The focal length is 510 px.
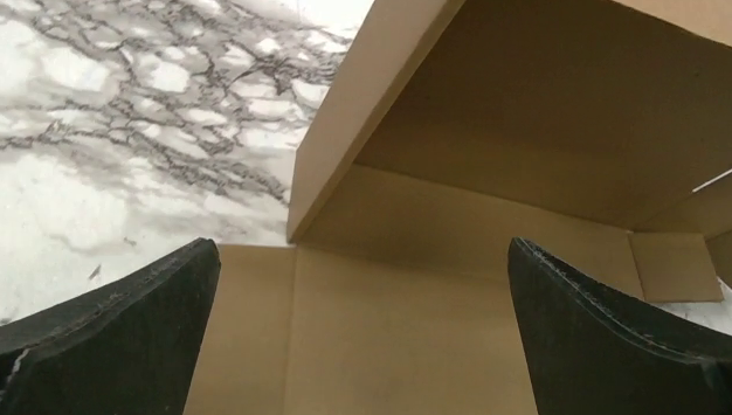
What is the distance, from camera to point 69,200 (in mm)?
235

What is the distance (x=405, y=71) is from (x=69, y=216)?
171mm

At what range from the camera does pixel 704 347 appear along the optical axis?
0.069 metres

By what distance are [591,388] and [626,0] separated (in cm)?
10.5

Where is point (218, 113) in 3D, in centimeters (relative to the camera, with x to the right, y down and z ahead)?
(-8.3, -5.3, 28.6)

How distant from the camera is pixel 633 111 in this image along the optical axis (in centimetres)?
25.3

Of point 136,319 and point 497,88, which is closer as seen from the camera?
point 136,319

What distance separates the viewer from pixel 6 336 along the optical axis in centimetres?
8.2

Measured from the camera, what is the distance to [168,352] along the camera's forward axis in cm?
11.8

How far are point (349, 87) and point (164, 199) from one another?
0.110 metres

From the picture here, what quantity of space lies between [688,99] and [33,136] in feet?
1.045

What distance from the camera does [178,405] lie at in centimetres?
12.5

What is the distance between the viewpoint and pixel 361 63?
0.203 metres

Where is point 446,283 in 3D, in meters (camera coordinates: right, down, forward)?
(0.047, 0.044, 0.295)

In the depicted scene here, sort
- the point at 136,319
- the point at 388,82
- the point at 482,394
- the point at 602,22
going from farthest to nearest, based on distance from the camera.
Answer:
the point at 482,394
the point at 602,22
the point at 388,82
the point at 136,319

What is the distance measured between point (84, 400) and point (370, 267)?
7.87 inches

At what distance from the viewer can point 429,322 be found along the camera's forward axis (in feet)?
0.915

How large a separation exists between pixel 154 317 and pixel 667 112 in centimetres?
25.7

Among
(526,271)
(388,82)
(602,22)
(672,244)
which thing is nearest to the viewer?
(526,271)

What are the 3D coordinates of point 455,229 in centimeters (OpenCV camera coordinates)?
(5.6, 1.3, 31.5)

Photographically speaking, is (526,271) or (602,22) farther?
(602,22)

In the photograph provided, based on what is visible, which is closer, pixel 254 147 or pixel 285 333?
pixel 285 333

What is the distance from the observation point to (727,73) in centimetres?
22.4
